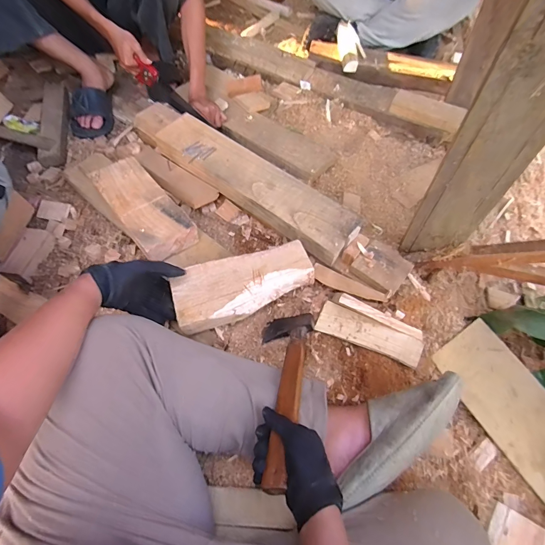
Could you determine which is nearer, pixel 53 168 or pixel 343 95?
pixel 53 168

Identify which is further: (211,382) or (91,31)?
(91,31)

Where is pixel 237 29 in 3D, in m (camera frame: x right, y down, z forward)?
(-0.146, -1.019, 1.378)

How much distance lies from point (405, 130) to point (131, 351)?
1053mm

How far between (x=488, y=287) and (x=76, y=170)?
119.8 centimetres

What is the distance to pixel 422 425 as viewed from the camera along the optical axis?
51.3 cm

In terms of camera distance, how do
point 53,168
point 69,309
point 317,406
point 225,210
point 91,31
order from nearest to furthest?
point 69,309 → point 317,406 → point 225,210 → point 53,168 → point 91,31

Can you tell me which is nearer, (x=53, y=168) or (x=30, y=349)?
(x=30, y=349)

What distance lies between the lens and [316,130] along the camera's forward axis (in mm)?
1076

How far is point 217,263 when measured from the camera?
0.662 meters

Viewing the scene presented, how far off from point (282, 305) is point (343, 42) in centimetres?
107.8

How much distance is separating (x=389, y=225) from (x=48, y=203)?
89.5 cm

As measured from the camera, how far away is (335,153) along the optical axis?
102.5 centimetres

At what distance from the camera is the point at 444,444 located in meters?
0.590

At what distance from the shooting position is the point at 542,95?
0.412m

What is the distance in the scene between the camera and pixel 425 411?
1.706 ft

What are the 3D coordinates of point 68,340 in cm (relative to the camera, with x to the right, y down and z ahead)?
(-27.2, 9.0, 43.7)

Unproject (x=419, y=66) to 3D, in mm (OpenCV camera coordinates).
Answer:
(549, -767, 1225)

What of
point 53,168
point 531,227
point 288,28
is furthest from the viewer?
point 288,28

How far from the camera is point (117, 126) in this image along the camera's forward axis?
1.049 m

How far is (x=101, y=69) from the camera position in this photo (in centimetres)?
102.6

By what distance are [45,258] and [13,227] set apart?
9.3cm

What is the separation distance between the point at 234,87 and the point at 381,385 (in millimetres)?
992
